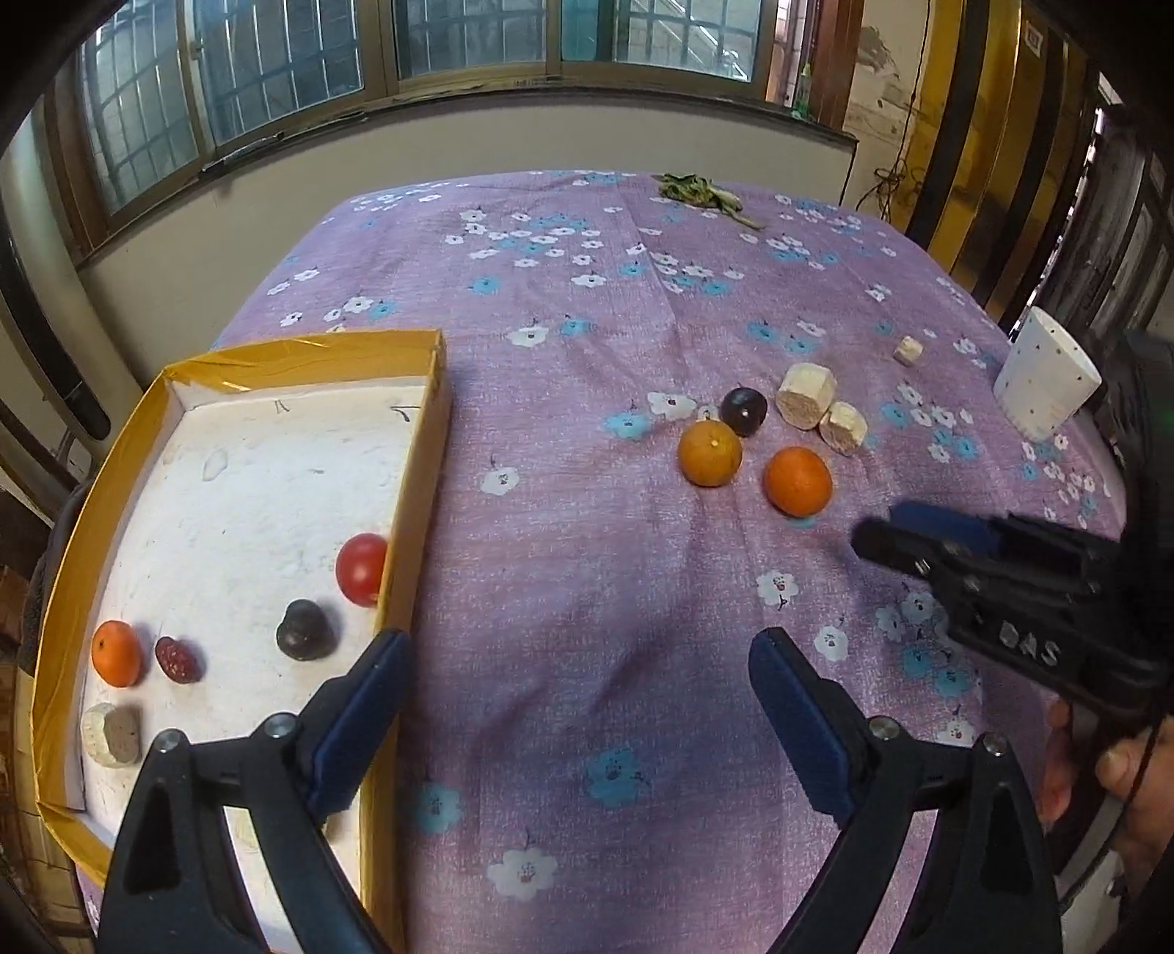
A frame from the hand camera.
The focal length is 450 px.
The true width of the dull orange fruit seen at (x=706, y=452) is 3.1 centimeters.
In this photo, of the purple flowered cloth and the dull orange fruit seen at (x=706, y=452), the one closer to the camera is the purple flowered cloth.
